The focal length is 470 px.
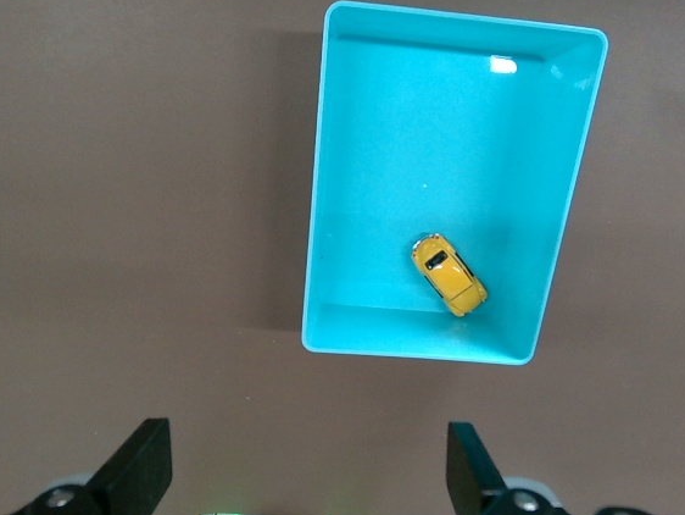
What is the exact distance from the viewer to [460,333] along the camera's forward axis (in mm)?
512

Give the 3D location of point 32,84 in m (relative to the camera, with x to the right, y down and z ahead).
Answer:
(-0.323, -0.179, 0.488)

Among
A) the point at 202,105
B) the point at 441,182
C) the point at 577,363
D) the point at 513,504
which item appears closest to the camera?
the point at 513,504

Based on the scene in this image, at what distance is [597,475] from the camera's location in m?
0.664

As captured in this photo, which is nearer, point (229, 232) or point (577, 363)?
point (229, 232)

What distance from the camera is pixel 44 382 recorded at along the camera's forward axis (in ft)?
1.951

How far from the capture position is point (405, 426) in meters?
0.629

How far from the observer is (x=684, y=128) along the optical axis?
0.518m

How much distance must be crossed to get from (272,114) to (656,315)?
0.529m

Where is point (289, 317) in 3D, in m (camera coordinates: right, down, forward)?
(-0.065, 0.074, 0.576)

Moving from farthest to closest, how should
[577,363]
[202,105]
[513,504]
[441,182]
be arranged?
[577,363] > [441,182] > [202,105] > [513,504]

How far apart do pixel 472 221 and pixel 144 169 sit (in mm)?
373

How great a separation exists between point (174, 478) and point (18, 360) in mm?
255

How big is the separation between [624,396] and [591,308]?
0.478 feet

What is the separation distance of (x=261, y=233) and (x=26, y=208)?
0.264m

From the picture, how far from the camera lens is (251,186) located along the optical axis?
0.526 metres

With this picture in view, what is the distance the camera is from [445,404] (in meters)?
0.620

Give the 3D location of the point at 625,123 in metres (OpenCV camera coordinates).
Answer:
(0.313, -0.147, 0.516)

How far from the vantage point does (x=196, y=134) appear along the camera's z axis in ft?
1.666

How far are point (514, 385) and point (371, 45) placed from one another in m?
0.451

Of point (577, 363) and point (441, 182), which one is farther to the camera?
point (577, 363)

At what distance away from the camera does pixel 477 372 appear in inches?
23.89

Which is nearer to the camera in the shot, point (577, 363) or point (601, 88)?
point (601, 88)
